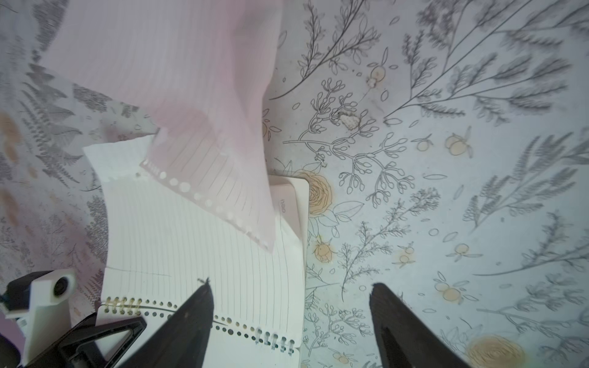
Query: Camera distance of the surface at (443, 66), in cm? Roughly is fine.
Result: approximately 13cm
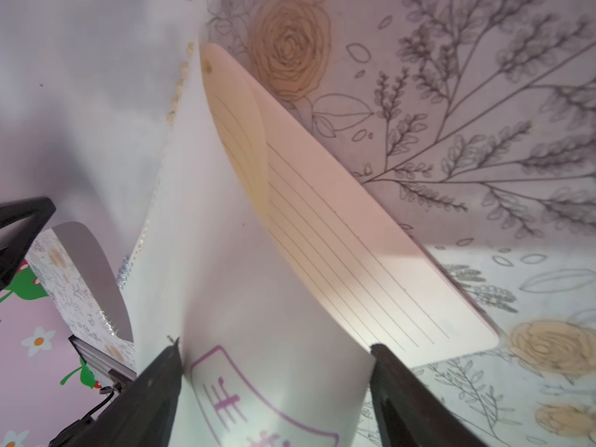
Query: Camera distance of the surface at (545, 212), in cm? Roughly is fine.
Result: approximately 10cm
